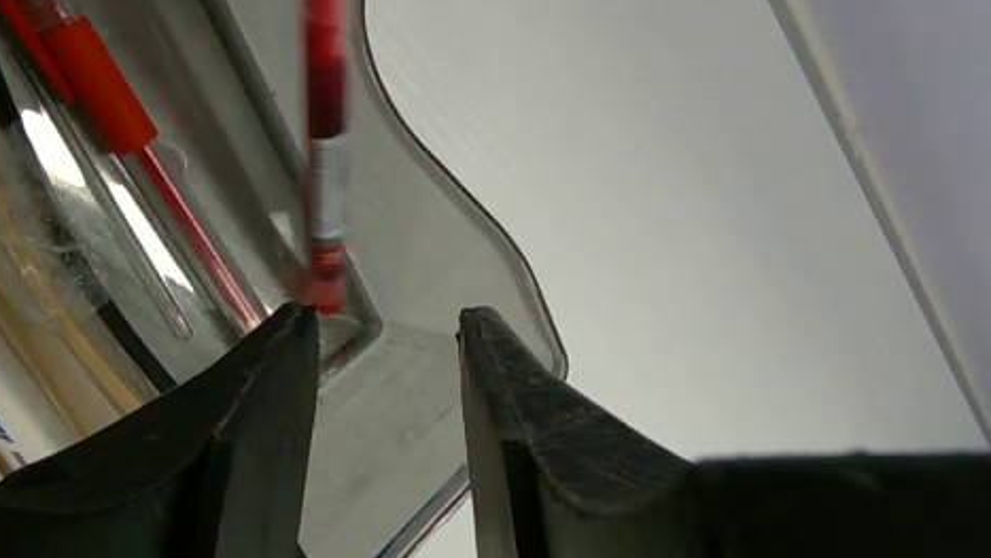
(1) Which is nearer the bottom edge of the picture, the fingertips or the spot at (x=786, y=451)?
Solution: The spot at (x=786, y=451)
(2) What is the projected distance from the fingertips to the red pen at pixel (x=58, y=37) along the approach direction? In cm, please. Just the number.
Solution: 5.4
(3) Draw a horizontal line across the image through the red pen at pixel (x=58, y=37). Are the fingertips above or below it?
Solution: Below
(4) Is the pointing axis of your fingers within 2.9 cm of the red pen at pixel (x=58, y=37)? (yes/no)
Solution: No
